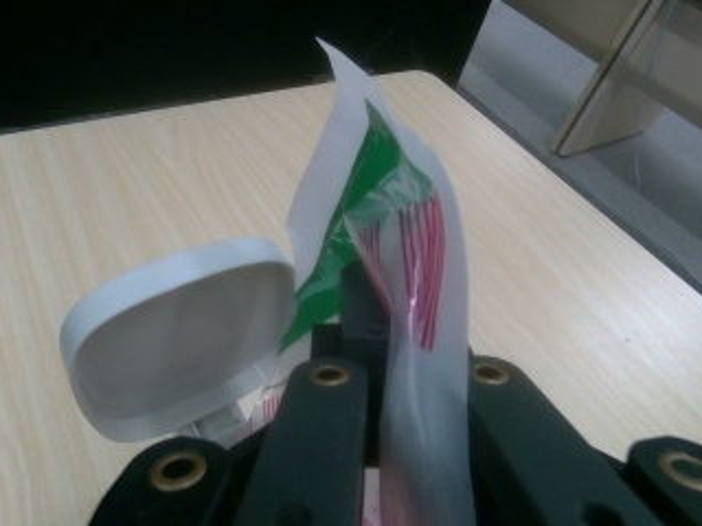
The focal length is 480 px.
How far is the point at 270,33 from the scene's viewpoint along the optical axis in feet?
3.08

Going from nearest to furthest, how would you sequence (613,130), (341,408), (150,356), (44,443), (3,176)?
(341,408) < (150,356) < (44,443) < (3,176) < (613,130)

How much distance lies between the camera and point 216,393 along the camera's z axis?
6.91 inches

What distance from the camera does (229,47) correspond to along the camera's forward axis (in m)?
0.91

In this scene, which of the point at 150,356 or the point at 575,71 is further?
the point at 575,71

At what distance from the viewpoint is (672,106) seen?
1399 mm

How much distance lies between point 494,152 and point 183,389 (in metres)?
0.44

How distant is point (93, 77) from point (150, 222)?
61.8cm

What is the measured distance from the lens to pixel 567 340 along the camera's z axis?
0.37 metres

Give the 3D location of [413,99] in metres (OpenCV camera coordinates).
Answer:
(0.072, -0.189, 0.553)

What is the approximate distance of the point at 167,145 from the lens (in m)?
0.42

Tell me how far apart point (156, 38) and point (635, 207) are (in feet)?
4.94

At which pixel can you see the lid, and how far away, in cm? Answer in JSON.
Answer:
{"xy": [178, 334], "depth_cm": 13.9}

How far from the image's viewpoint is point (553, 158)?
66.55 inches

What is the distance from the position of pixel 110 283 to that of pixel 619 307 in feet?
1.32

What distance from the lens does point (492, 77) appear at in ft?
6.61

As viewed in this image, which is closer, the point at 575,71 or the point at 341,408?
the point at 341,408

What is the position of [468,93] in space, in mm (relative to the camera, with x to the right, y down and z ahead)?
(463, -673, 1898)

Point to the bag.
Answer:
(400, 224)
